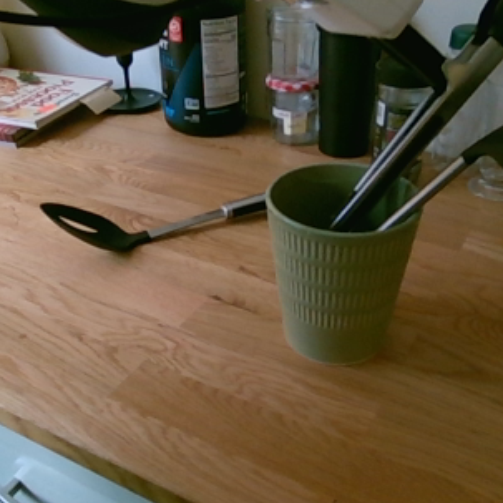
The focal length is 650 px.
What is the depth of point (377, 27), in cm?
41.9
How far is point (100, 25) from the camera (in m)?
0.38
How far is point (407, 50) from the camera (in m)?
0.51
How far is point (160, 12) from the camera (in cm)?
40.1
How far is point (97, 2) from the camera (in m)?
0.37
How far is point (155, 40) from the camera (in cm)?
41.7
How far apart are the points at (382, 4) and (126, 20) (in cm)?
16.0
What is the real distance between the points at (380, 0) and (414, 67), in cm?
11.2
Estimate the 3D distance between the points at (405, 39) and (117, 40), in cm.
23.0
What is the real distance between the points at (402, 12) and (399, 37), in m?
0.08
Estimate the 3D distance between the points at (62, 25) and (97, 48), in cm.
2.5
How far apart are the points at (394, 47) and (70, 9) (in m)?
0.25
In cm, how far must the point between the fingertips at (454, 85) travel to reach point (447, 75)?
1.7
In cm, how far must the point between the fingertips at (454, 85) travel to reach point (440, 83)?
1.8
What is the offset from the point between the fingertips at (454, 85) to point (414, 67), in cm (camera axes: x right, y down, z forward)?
-3.8, -0.9, -2.4
